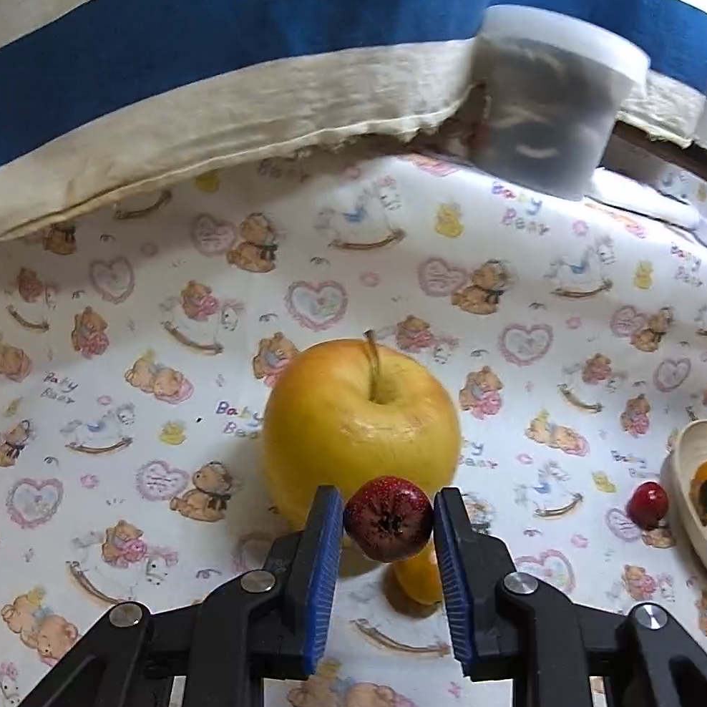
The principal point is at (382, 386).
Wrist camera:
Question: Write the position of the large yellow apple relative to the camera as x, y, z, in mm, using the axes x right, y down, z forward.
Answer: (-10, 10, 162)

